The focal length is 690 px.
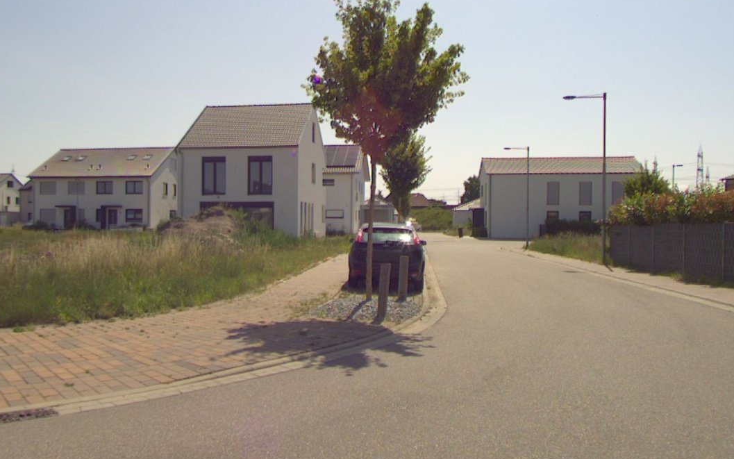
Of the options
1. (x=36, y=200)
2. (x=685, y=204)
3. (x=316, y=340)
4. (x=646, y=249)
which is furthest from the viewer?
(x=36, y=200)

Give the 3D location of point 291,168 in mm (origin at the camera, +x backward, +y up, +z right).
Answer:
(-42913, 3704, -4788)

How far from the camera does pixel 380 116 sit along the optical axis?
1229 cm

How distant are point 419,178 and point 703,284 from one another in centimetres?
1605

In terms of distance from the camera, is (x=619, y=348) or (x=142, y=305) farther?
(x=142, y=305)

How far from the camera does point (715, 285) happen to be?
1718cm

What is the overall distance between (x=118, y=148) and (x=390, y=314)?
7115cm

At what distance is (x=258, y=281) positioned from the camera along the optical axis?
15.2m

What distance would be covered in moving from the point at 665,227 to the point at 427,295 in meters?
11.4

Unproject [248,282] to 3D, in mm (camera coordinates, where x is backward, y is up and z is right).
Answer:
(-14356, -1091, -2518)

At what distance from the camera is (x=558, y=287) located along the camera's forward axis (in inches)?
669

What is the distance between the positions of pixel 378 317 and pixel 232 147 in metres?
33.9

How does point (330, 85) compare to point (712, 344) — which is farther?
point (330, 85)

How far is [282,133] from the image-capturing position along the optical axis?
44218mm

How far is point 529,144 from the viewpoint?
46997 millimetres

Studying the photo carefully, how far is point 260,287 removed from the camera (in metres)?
14.4

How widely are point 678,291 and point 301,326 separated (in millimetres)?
9504

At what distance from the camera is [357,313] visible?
37.2ft

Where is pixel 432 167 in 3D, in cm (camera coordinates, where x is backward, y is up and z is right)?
(-3215, 273, 287)

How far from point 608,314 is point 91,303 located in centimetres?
830

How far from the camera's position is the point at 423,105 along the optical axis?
12238 mm

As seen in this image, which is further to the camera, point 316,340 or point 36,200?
point 36,200

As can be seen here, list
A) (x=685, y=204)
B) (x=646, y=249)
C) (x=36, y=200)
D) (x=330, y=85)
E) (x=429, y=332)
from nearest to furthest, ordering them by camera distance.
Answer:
(x=429, y=332) < (x=330, y=85) < (x=685, y=204) < (x=646, y=249) < (x=36, y=200)
